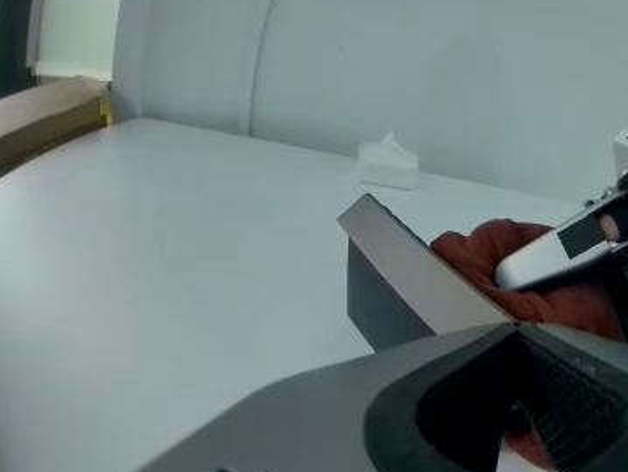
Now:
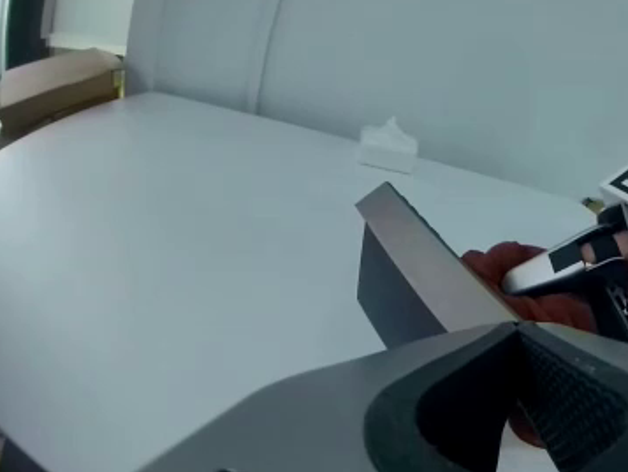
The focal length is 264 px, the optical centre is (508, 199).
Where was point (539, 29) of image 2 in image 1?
[532, 32]
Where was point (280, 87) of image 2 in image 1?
[272, 106]
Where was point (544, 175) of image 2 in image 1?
[545, 180]
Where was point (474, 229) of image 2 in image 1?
hidden
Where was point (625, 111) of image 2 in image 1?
[622, 111]
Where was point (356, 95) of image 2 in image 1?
[350, 111]
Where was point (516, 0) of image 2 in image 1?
[508, 5]
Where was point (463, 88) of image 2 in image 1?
[459, 97]
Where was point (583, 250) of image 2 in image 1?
moved
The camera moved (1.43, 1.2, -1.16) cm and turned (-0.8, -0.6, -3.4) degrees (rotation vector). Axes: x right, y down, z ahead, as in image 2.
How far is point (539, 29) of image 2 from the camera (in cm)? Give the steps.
Same point in image 1: (532, 32)
Lens distortion: too large to triangulate
Depth by eye ~ 59.9 cm
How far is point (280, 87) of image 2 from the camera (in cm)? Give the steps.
Same point in image 1: (272, 106)
Lens distortion: too large to triangulate
Depth by eye ~ 43.1 cm
